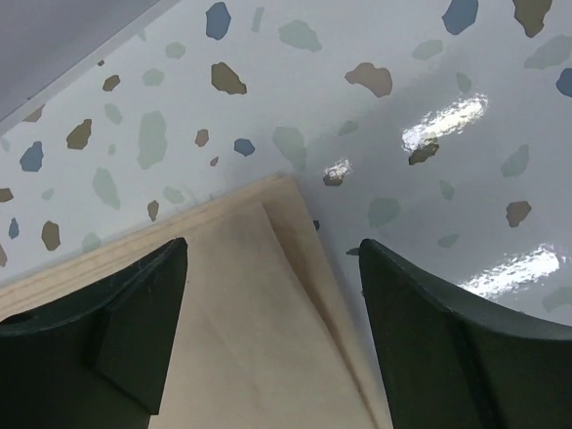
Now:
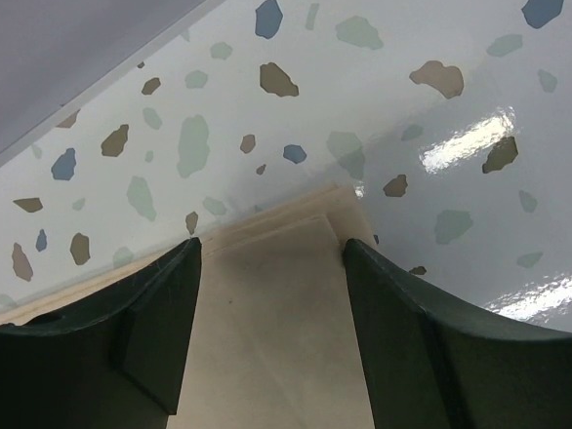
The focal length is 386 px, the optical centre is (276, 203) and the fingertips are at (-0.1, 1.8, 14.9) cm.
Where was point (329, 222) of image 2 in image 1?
[275, 209]
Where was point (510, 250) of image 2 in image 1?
[432, 232]
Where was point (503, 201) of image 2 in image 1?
[426, 190]
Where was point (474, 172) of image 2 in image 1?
[402, 163]
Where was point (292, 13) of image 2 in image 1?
[239, 16]
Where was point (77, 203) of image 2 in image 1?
[46, 193]
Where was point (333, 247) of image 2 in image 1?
[277, 231]
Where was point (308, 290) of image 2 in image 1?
[258, 271]
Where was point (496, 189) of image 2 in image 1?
[420, 179]
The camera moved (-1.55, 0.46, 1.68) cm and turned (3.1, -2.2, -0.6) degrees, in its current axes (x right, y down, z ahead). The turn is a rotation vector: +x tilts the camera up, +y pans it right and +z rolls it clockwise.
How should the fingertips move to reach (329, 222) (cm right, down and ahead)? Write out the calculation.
Match in image 1: (275, 209)
Lens distortion: small
Without the rotation = (275, 209) rotated by (-3.1, 2.2, 0.6) degrees = (290, 230)
Disparity in x = 290 - 329 = -39 px
Pixels from centre = 290 - 276 = 14 px
Depth = (focal length * move right - pixels from centre * move ahead) / disparity = (386 * (-1.55) - 14 * 1.68) / (-39) = (-598.3 - 23.52) / (-39) = -621.82 / (-39) = 15.9 cm
Right of the camera = (x - centre x) * depth / focal length = (329 - 276) * 15.9 / 386 = 2.2 cm
Down from the camera = (y - centre y) * depth / focal length = (222 - 203) * 15.9 / 386 = 0.8 cm
Offset = (right, down, depth) - fingertips = (2.2, 0.8, 15.9) - (-0.1, 1.8, 14.9) = (2.3, -1.0, 1.0) cm
Would the fingertips close on that exact spot? maybe
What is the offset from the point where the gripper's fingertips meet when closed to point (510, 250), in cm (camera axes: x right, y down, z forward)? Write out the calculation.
Match in image 1: (432, 232)
Lens distortion: small
Without the rotation = (432, 232) rotated by (-3.1, 2.2, 0.6) degrees = (450, 256)
Disparity in x = 450 - 510 = -60 px
Pixels from centre = 450 - 276 = 174 px
Depth = (focal length * move right - pixels from centre * move ahead) / disparity = (386 * (-1.55) - 174 * 1.68) / (-60) = (-598.3 - 292.32) / (-60) = -890.62 / (-60) = 14.8 cm
Right of the camera = (x - centre x) * depth / focal length = (510 - 276) * 14.8 / 386 = 9.0 cm
Down from the camera = (y - centre y) * depth / focal length = (250 - 203) * 14.8 / 386 = 1.8 cm
Offset = (right, down, depth) - fingertips = (9.0, 1.8, 14.8) - (-0.1, 1.8, 14.9) = (9.1, 0.0, -0.1) cm
Would the fingertips close on that exact spot? no
